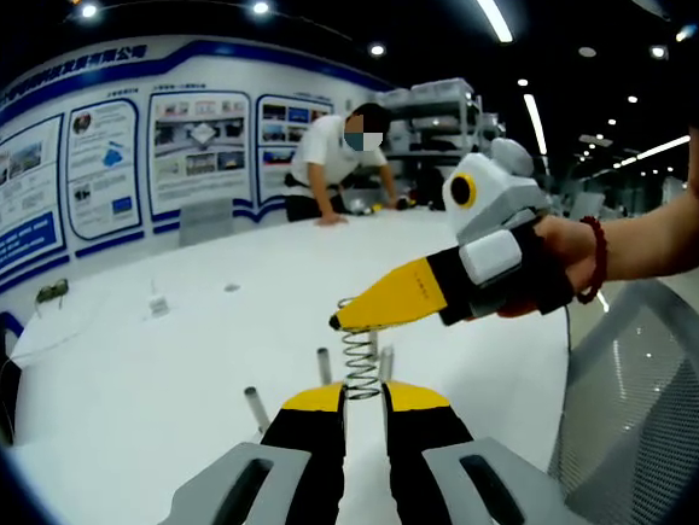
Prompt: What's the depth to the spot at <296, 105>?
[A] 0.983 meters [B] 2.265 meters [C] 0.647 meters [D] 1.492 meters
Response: [B]

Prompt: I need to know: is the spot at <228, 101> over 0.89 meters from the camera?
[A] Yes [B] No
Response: [A]

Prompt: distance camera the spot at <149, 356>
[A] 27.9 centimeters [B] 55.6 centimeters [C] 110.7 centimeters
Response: [A]

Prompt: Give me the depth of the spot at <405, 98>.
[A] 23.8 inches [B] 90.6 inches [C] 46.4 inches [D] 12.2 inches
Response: [B]

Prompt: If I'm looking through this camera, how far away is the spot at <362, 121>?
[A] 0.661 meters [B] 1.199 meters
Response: [B]

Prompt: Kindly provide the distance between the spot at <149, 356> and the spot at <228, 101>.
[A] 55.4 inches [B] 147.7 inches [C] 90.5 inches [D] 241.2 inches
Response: [C]

